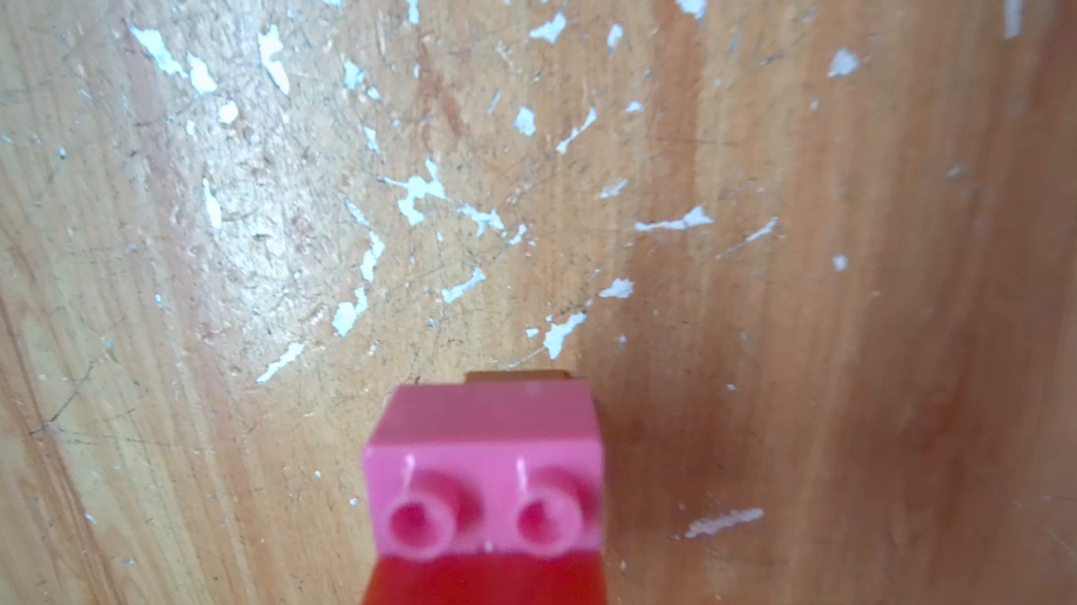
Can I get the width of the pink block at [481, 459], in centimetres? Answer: 3.2 centimetres
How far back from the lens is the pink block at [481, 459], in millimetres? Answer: 71 millimetres
